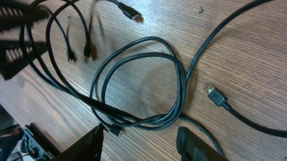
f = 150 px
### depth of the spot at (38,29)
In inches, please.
Approximately 14.2 in.

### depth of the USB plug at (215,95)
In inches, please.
Approximately 7.2 in.

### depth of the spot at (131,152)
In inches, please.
Approximately 10.7 in.

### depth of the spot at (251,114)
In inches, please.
Approximately 6.9 in.

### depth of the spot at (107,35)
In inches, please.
Approximately 10.3 in.

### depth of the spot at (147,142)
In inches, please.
Approximately 9.9 in.

